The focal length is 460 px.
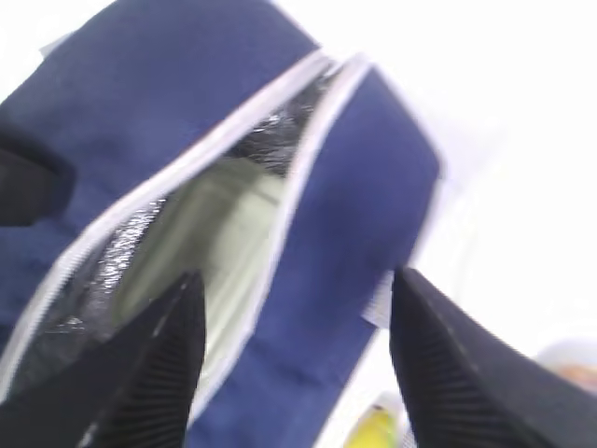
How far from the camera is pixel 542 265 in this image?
0.895 ft

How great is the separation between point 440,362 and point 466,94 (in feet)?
0.813

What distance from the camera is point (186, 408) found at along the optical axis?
103 mm

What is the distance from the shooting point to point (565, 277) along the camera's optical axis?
268mm

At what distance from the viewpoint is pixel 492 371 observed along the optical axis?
7.4cm

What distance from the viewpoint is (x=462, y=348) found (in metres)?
0.082

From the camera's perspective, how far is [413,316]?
0.100 m

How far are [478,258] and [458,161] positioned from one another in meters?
0.062

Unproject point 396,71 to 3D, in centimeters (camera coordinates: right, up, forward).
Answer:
(6.5, 9.2, 31.3)

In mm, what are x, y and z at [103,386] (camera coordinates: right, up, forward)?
(-30, -28, 71)

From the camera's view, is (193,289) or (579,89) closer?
(193,289)

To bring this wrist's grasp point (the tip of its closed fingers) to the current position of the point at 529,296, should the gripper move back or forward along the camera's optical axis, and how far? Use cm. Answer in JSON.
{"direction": "forward", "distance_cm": 15.2}

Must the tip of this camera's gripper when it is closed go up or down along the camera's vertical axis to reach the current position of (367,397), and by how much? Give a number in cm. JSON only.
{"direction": "down", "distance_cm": 9.7}

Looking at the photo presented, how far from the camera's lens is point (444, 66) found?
303mm

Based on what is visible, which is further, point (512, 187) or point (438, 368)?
point (512, 187)

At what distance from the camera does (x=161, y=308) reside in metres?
0.096

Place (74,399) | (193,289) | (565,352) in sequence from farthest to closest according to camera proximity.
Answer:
1. (565,352)
2. (193,289)
3. (74,399)

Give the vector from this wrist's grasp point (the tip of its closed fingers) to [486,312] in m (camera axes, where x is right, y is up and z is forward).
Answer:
(0.114, -0.039, 0.159)

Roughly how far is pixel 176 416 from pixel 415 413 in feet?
0.169

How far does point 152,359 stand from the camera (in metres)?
0.081

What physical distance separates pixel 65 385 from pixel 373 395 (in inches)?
10.10

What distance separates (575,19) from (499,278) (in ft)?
0.541

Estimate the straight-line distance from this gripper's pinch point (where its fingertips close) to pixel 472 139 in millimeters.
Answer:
215

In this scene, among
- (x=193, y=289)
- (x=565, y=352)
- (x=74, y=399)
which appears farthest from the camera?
(x=565, y=352)

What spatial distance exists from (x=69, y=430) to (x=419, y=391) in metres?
0.069

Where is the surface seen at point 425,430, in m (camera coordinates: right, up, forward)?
(0.026, -0.046, 0.095)

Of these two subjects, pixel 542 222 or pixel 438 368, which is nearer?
pixel 438 368
